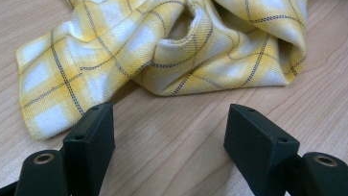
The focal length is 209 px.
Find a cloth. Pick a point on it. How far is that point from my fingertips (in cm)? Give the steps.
Where the fingertips would meet: at (169, 126), depth: about 11.4 cm
Cloth: at (164, 46), depth: about 9.5 cm
Forward = object depth - fingertip depth = 9.5 - 11.4 = -1.9 cm
Right of the fingertips: about -0.4 cm
Down from the fingertips: about -3.8 cm
Total distance = sqrt(forward^2 + right^2 + down^2) = sqrt((-1.9)^2 + (-0.4)^2 + (-3.8)^2) = 4.3 cm
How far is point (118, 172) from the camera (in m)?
0.101
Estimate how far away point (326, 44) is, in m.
0.144
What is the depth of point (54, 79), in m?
0.117
